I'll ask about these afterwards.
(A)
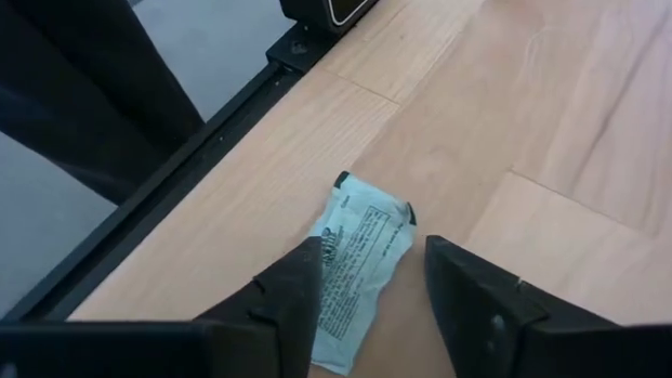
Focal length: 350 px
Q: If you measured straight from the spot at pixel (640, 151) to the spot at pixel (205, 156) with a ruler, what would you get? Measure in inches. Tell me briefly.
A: Straight line: 5.4 inches.
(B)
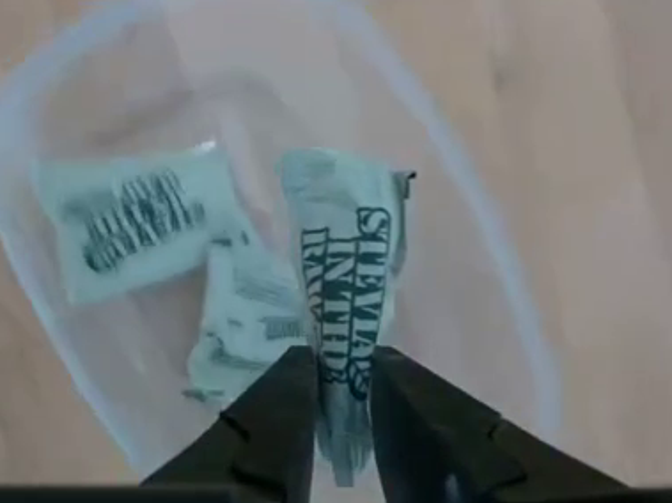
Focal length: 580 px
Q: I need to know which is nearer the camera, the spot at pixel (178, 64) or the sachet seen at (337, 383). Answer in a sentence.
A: Pretty sure it's the sachet seen at (337, 383).
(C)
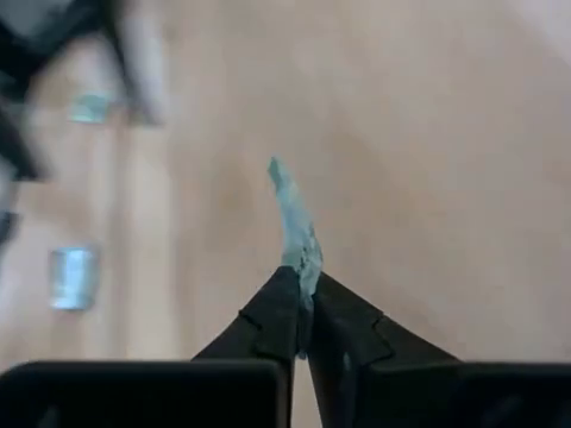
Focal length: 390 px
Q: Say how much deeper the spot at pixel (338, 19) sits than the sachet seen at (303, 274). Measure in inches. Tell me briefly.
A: About 4.8 inches.
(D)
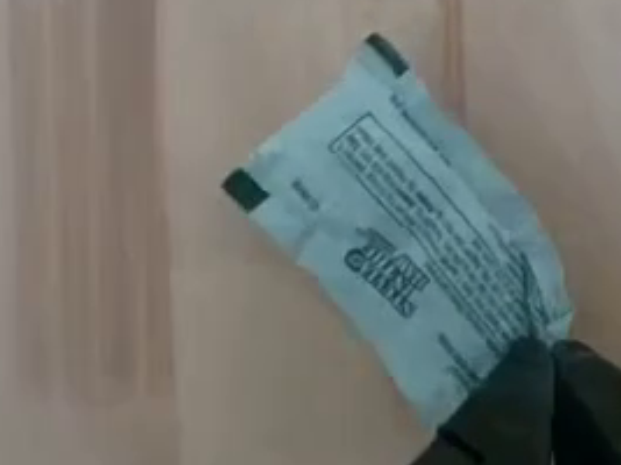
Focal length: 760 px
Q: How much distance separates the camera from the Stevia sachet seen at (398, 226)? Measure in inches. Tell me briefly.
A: Close to 4.5 inches.
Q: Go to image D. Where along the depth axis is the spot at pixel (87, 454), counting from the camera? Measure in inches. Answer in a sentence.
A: I'd estimate 5.4 inches.
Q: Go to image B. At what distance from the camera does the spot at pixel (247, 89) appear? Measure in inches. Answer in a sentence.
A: Its depth is about 6.9 inches.
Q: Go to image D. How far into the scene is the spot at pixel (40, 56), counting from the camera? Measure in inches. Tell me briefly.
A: 5.4 inches.
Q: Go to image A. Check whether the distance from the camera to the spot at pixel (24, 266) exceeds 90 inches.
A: no
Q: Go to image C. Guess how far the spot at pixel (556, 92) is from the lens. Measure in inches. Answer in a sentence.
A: Its depth is about 5.8 inches.
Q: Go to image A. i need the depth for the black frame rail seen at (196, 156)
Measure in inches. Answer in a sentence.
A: The camera is 4.7 inches from the black frame rail seen at (196, 156).
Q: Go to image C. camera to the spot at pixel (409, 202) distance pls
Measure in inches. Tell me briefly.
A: Roughly 6.3 inches.
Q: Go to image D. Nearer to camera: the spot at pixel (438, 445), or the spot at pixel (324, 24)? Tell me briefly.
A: Closer: the spot at pixel (438, 445)
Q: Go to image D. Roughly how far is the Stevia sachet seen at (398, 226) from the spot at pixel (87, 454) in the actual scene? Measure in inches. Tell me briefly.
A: Estimated: 2.6 inches.
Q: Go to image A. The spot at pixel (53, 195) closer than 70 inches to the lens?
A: yes
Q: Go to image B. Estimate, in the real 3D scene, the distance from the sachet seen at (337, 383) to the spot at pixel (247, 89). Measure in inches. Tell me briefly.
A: Looks like 4.2 inches.
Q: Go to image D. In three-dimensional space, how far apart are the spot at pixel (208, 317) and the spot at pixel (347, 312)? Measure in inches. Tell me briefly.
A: 1.0 inches
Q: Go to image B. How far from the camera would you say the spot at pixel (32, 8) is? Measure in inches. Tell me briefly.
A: 6.1 inches from the camera.
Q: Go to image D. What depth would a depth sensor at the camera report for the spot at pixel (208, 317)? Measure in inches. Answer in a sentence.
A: It's about 5.1 inches away.
